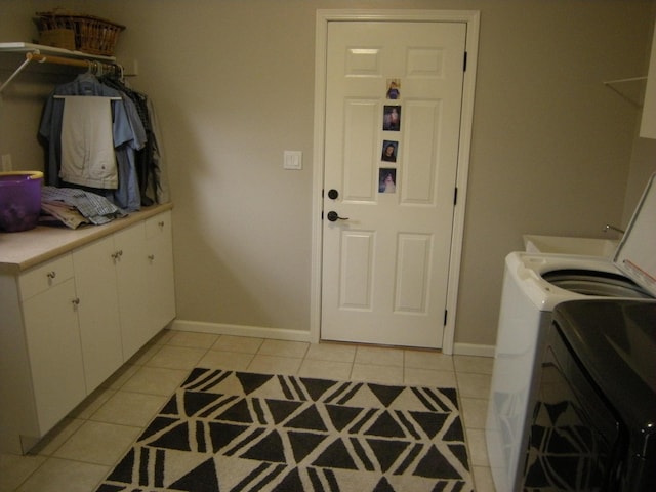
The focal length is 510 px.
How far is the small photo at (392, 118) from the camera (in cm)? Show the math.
Edge pixels: (391, 105), (391, 131)
True size ≈ 15.3 cm
Apparent size = 131 - 105 = 26 px
Distance = focal length * true size / apparent size = 510 * 15.3 / 26 = 300.1 cm
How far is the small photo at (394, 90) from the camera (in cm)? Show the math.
Edge pixels: (394, 78), (392, 100)
True size ≈ 12.2 cm
Apparent size = sqrt((394 - 392)^2 + (100 - 78)^2) = 22 px
Distance = focal length * true size / apparent size = 510 * 12.2 / 22 = 282.8 cm
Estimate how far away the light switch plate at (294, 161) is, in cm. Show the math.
Edge pixels: (292, 150), (292, 169)
True size ≈ 12.0 cm
Apparent size = 169 - 150 = 19 px
Distance = focal length * true size / apparent size = 510 * 12.0 / 19 = 322.1 cm
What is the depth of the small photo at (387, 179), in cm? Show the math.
Edge pixels: (387, 167), (387, 193)
True size ≈ 15.2 cm
Apparent size = 193 - 167 = 26 px
Distance = focal length * true size / apparent size = 510 * 15.2 / 26 = 298.2 cm
